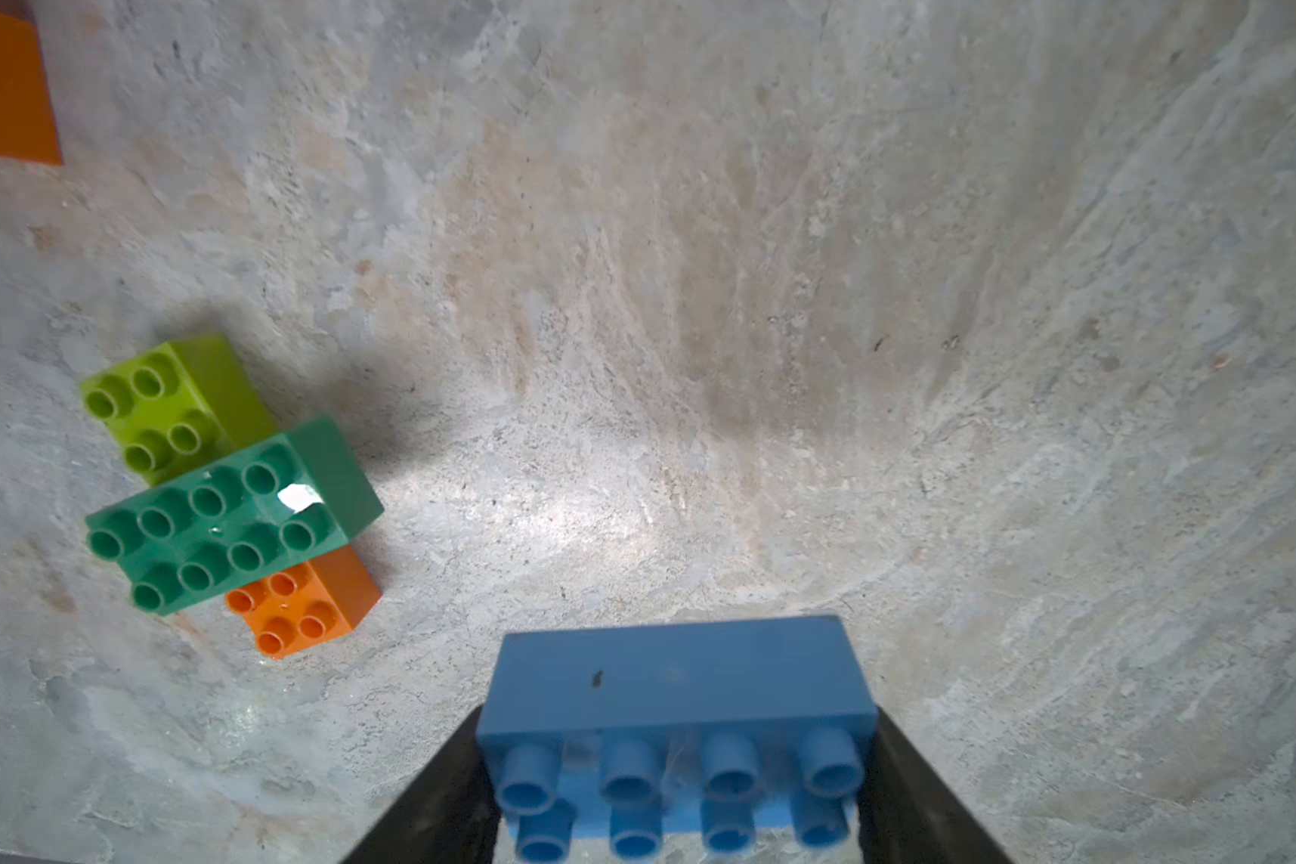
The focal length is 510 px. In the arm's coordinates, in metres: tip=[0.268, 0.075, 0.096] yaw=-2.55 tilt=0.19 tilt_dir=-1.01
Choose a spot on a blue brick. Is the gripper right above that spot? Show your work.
Blue brick: pixel (657, 729)
Where the gripper would land: (670, 727)
Error right in the image ~ -0.002 m
Error up in the image ~ 0.013 m
Image right, in the arm's axes = (cos(yaw), sin(yaw)) = (cos(-2.55), sin(-2.55)) = (-0.830, -0.558)
Image up, in the arm's axes = (-sin(yaw), cos(yaw)) = (0.558, -0.830)
Move = error right * image right + error up * image up = -0.002 * (-0.830, -0.558) + 0.013 * (0.558, -0.830) = (0.009, -0.010) m
Goal = tip + move = (0.268, 0.075) + (0.009, -0.010) = (0.277, 0.065) m
Length of the move = sqrt(0.009**2 + (-0.010)**2) = 0.013 m
Lined up (within 0.02 m)? 0.013 < 0.02, so yes
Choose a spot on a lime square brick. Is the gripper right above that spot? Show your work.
Lime square brick: pixel (178, 405)
Where the gripper would land: (670, 727)
Error right in the image ~ -0.142 m
Error up in the image ~ 0.043 m
Image right, in the arm's axes = (cos(yaw), sin(yaw)) = (cos(-2.55), sin(-2.55)) = (-0.830, -0.558)
Image up, in the arm's axes = (-sin(yaw), cos(yaw)) = (0.558, -0.830)
Move = error right * image right + error up * image up = -0.142 * (-0.830, -0.558) + 0.043 * (0.558, -0.830) = (0.142, 0.044) m
Goal = tip + move = (0.268, 0.075) + (0.142, 0.044) = (0.410, 0.119) m
Length of the move = sqrt(0.142**2 + 0.044**2) = 0.149 m
Lined up (within 0.02 m)? 0.149 >= 0.02, so no
